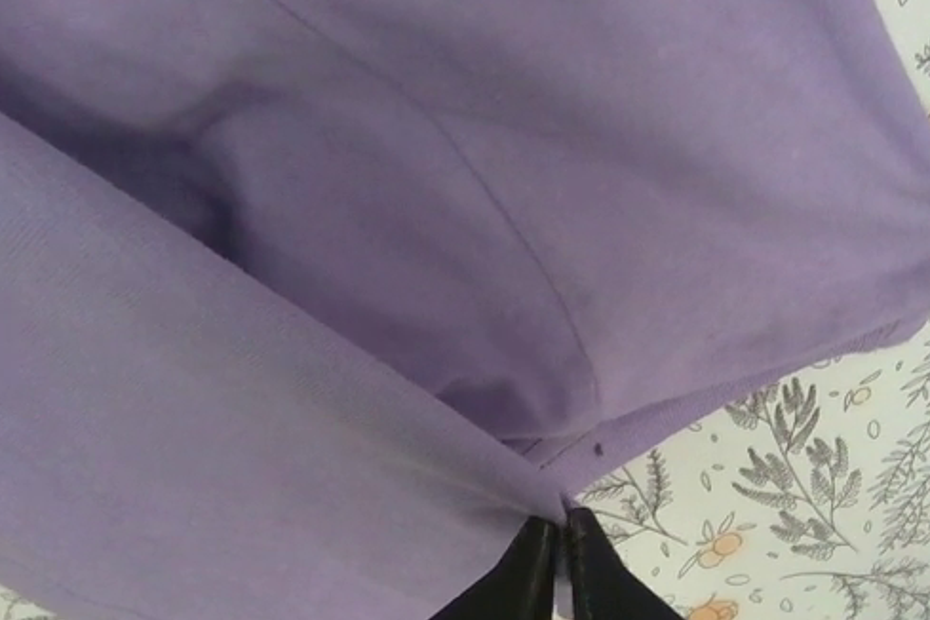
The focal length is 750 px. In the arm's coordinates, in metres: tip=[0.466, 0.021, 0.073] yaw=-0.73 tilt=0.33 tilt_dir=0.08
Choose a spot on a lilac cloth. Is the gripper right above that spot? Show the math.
Lilac cloth: pixel (286, 204)
Spot straight below the gripper: (522, 400)
Error right in the picture ≈ -0.045 m
Error up in the picture ≈ 0.051 m
Picture right, in the arm's axes = (cos(yaw), sin(yaw)) = (cos(-0.73), sin(-0.73)) = (0.745, -0.667)
Picture up, in the arm's axes = (-sin(yaw), cos(yaw)) = (0.667, 0.745)
Move = error right × picture right + error up × picture up = -0.045 × (0.745, -0.667) + 0.051 × (0.667, 0.745) = (0.000, 0.068) m
New position = tip + move = (0.466, 0.021) + (0.000, 0.068) = (0.466, 0.089) m
Distance to move = √(0.000² + 0.068²) = 0.068 m
Lined up (within 0.02 m)? 0.068 ≥ 0.02, so no
